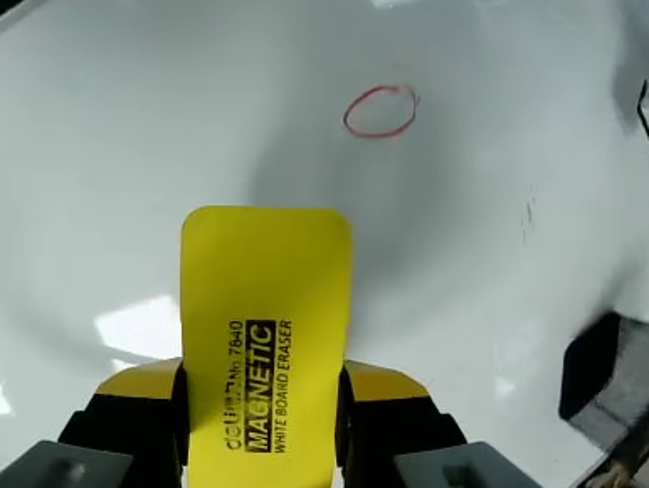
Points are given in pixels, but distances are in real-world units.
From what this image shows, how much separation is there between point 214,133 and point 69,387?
0.166m

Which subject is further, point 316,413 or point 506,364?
point 506,364

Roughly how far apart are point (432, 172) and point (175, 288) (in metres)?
0.142

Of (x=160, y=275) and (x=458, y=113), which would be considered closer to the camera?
(x=160, y=275)

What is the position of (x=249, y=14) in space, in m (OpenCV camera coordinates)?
(-0.034, -0.117, 0.151)

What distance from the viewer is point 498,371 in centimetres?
20.1

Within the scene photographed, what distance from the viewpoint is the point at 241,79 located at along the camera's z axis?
155mm

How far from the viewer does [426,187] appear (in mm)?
177

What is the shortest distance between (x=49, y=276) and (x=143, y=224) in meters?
0.064

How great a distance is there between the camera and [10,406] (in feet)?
0.475

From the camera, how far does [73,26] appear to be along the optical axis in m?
0.132

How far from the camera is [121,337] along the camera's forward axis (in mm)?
156

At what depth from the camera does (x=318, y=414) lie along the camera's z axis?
0.092m

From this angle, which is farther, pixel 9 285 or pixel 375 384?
pixel 9 285

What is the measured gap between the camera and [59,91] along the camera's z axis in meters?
0.136

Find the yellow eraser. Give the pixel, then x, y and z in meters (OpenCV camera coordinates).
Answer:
(266,305), at (-0.015, 0.016, 0.089)

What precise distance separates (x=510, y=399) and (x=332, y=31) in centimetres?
25.6

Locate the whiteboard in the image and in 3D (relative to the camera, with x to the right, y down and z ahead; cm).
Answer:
(137,137), at (-8.9, -5.1, 14.8)

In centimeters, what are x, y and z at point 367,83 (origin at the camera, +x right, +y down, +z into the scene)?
(2.4, -8.0, 16.6)
